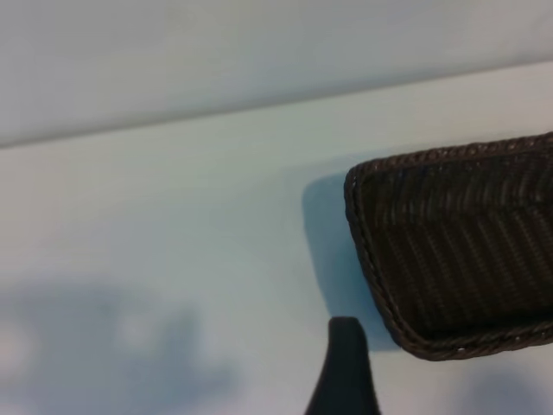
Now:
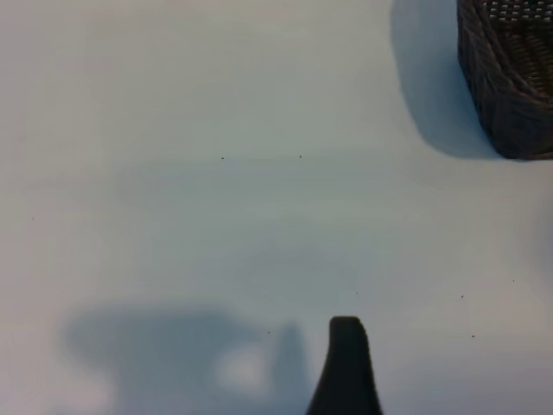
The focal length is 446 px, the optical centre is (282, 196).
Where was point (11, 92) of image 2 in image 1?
out of view
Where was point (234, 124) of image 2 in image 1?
[184, 339]
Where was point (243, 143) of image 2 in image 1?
[193, 358]
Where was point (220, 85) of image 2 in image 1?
[168, 297]
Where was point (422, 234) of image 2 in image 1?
out of view
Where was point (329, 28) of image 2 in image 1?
[254, 225]
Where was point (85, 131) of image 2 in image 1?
[55, 365]
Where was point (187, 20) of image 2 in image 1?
[130, 227]
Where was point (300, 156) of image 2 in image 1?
[241, 364]
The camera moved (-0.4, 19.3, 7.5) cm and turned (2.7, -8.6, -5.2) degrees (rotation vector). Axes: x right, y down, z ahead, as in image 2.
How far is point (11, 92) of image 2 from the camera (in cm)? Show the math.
In image 1: out of view, so can't triangulate
Depth by eye ≈ 34.4 cm
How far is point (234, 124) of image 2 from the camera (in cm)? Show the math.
In image 1: (184, 339)
Lens distortion: small
With the camera's turn undone = (184, 339) rotated by (-2.7, 8.6, 5.2) degrees = (238, 352)
Parallax in y = 352 - 124 = 228 px
Pixels from centre = 352 - 196 = 156 px
Depth = (focal length × move down - pixels from centre × move ahead) / parallax = (446 × 19.3 - 156 × 7.5) / 228 = (8607.8 - 1170) / 228 = 7437.8 / 228 = 32.6 cm
